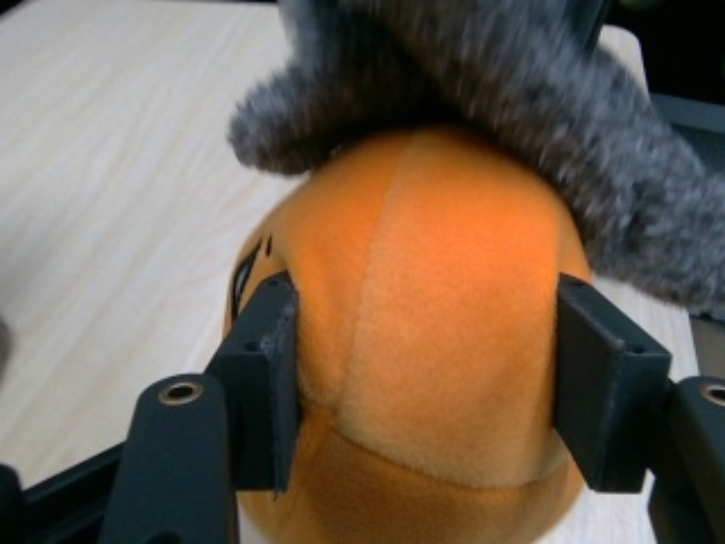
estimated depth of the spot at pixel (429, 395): 8.3 cm
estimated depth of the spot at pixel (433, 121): 11.0 cm
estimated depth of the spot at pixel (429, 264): 8.6 cm
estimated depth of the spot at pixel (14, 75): 42.2 cm
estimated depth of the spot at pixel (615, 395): 6.9 cm
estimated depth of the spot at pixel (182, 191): 31.3 cm
